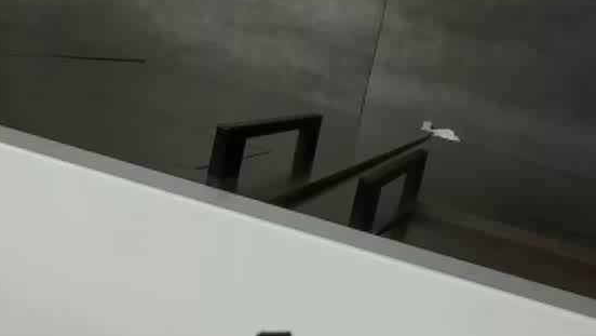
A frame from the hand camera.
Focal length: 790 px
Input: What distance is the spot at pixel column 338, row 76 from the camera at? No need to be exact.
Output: Roughly 130 centimetres.
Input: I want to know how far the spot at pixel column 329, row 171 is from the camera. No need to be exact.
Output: Roughly 68 centimetres.
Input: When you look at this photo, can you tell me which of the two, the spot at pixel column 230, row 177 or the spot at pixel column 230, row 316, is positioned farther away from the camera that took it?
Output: The spot at pixel column 230, row 177.
